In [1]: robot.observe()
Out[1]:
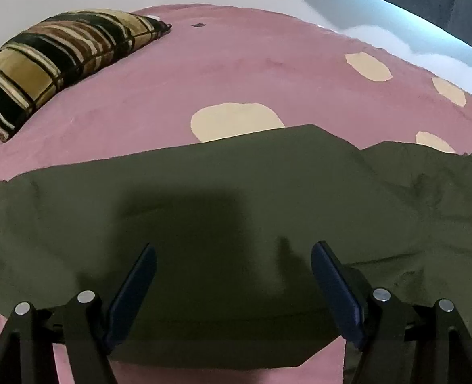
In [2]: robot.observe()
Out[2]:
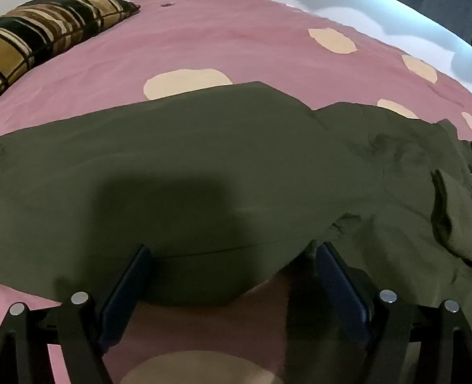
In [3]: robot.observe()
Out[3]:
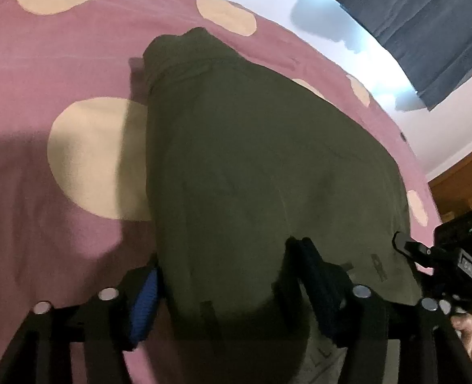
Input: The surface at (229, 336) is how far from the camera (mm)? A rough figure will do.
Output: About 87 millimetres.
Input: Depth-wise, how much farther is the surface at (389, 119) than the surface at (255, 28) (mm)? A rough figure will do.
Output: About 303 millimetres.
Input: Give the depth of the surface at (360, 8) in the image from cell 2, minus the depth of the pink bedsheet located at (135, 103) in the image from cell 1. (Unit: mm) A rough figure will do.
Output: 291 millimetres.
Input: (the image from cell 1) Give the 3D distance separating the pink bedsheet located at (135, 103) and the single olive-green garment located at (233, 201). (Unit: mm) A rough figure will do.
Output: About 188 millimetres.
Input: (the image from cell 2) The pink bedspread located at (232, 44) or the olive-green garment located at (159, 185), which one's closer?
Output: The olive-green garment.
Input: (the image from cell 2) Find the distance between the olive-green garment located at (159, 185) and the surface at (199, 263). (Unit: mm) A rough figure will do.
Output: About 58 millimetres.
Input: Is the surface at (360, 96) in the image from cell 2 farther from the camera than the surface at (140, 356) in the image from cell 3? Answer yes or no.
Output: Yes.
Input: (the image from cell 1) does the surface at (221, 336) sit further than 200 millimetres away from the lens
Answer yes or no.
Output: No.
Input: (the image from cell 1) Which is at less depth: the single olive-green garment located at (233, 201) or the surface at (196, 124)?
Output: The single olive-green garment located at (233, 201).
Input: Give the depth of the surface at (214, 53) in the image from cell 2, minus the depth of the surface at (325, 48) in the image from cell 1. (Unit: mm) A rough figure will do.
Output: -117 millimetres.
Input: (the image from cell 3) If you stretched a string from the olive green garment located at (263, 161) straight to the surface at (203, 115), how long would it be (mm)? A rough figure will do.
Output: About 42 millimetres.
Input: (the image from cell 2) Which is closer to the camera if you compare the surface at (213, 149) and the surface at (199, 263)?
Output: The surface at (199, 263).
